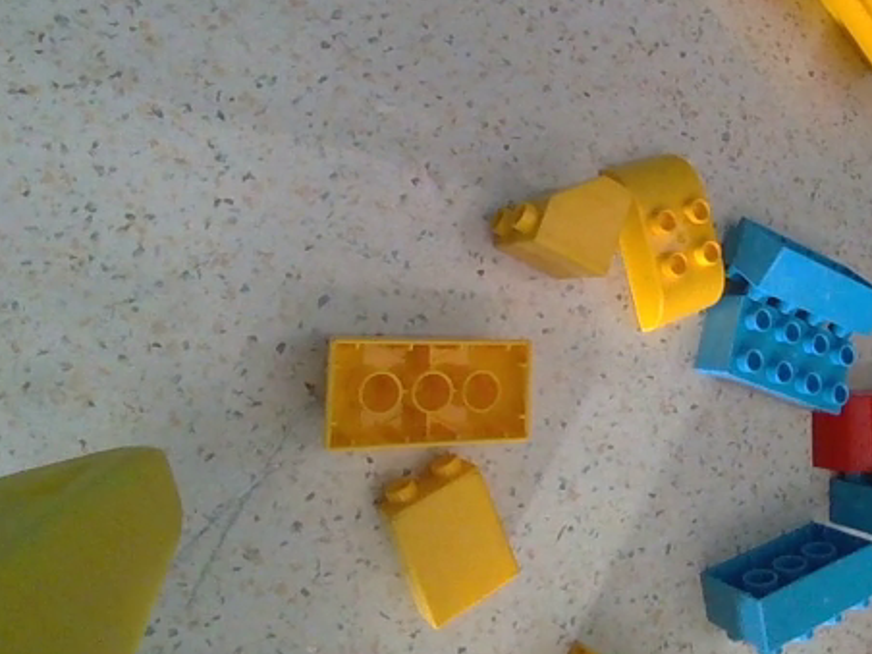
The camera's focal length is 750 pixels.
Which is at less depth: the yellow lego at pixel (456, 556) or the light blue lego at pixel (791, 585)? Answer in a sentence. From the camera's viewpoint, the closer of the yellow lego at pixel (456, 556) and the light blue lego at pixel (791, 585) is the yellow lego.
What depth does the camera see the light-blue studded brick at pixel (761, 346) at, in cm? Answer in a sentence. Seen from the camera, the light-blue studded brick at pixel (761, 346) lies at a depth of 29.0 centimeters.
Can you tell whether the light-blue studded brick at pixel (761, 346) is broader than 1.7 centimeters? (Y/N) Y
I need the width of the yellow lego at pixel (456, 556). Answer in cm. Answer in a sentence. The real width of the yellow lego at pixel (456, 556) is roughly 3.2 centimeters.
